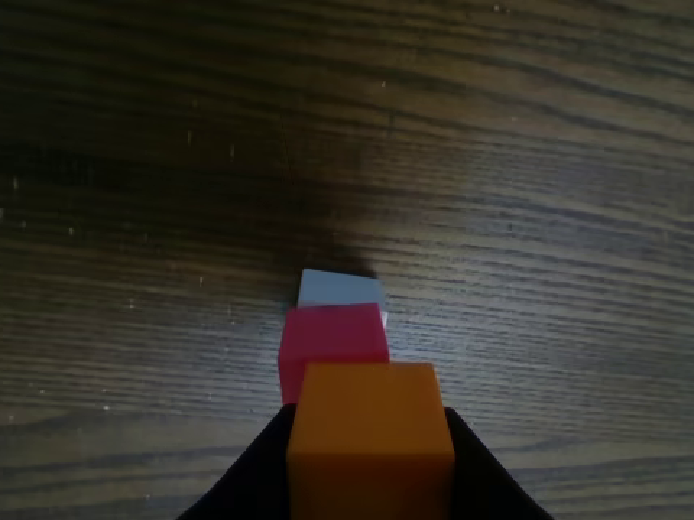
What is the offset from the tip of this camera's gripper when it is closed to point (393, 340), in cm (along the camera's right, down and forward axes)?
(1.3, -0.8, 6.9)

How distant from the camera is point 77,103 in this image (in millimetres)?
137

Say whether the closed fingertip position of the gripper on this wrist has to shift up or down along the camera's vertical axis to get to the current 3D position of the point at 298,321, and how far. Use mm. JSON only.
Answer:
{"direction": "up", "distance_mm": 20}

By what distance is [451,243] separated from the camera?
155 millimetres

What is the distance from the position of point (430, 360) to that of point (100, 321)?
11.3 cm

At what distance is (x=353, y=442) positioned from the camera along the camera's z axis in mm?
73

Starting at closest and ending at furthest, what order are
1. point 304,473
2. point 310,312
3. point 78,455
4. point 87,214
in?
point 304,473
point 310,312
point 87,214
point 78,455

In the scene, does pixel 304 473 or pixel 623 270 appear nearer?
pixel 304 473

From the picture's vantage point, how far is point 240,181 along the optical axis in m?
0.146

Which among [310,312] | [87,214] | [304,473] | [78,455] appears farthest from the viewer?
[78,455]

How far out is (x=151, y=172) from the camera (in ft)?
0.471

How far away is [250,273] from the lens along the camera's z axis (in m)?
0.155

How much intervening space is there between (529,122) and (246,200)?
9.2cm

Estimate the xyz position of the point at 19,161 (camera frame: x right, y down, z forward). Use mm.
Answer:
(-97, -29, 141)

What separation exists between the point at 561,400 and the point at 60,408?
0.600 feet

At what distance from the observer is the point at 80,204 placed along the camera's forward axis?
5.73 inches

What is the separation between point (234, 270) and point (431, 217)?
6.6 cm

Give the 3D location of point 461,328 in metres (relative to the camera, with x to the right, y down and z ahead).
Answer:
(0.041, 0.024, 0.164)

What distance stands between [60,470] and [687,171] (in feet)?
0.802

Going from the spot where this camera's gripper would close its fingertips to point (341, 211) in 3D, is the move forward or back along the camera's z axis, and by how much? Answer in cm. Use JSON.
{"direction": "forward", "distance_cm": 5.4}

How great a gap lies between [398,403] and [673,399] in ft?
0.515

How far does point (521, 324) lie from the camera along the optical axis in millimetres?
165

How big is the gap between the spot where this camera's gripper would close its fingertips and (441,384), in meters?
0.082

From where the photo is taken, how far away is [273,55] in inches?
5.33

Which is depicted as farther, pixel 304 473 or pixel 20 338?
pixel 20 338

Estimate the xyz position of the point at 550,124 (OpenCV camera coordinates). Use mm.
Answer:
(64, -42, 145)
